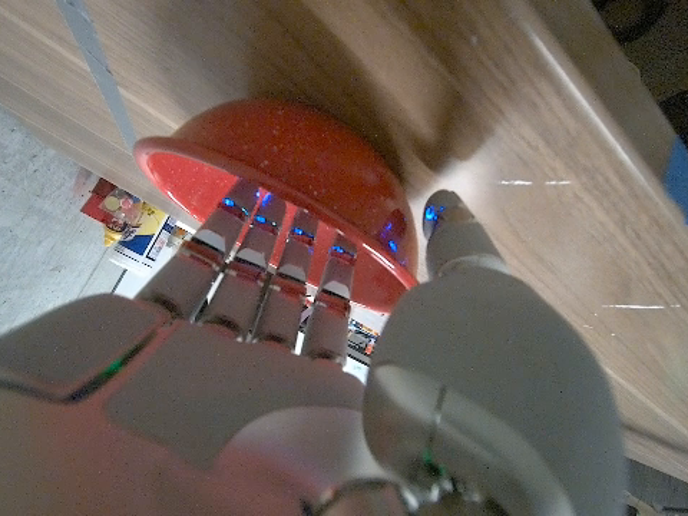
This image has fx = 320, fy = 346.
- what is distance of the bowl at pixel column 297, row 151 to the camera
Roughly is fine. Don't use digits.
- eleven centimetres
